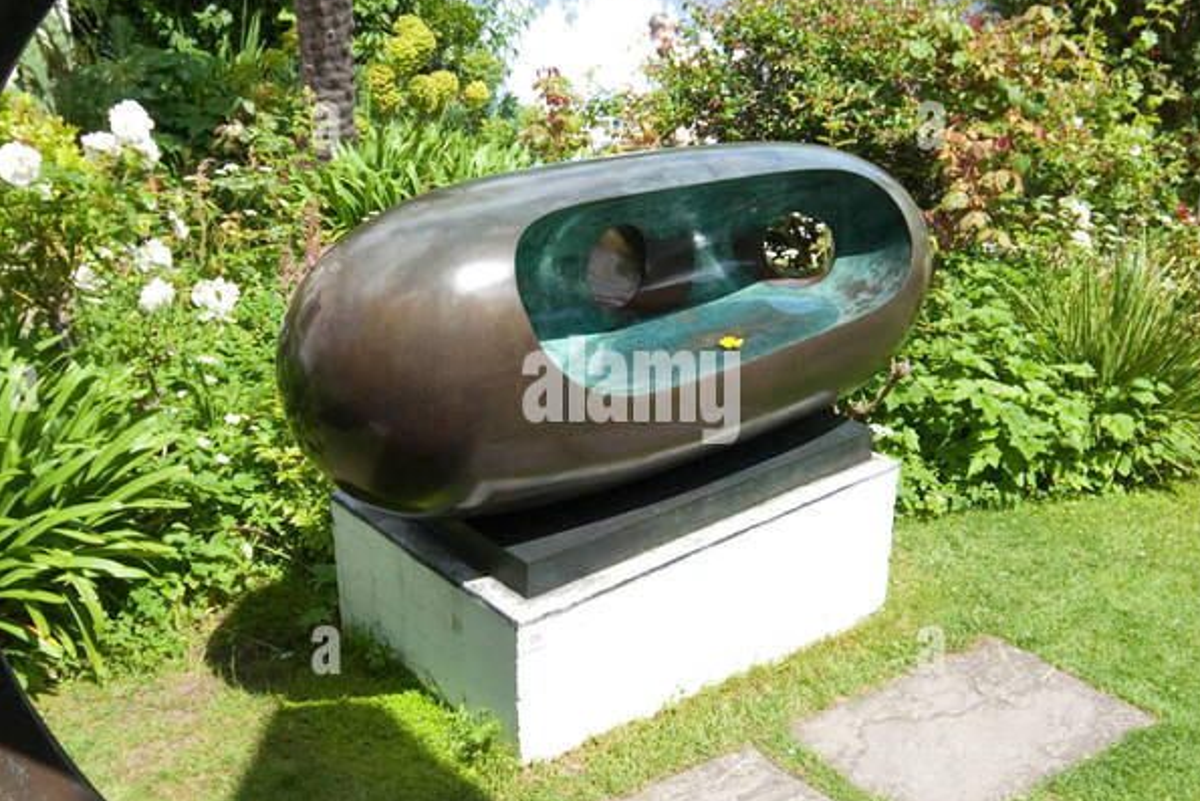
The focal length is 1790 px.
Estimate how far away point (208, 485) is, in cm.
448.5
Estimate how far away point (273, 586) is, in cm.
459.1
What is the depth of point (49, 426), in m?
4.21
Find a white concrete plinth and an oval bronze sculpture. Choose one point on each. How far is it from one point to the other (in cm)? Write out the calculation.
White concrete plinth: at (624, 608), depth ≈ 392.3 cm
Oval bronze sculpture: at (593, 323), depth ≈ 402.7 cm
Offset across the image ≈ 63.9 cm
Depth offset = 402.7 - 392.3 = 10.4 cm
Distance = √(offset across the image² + depth offset²) = √(63.9² + 10.4²) = 64.7 cm
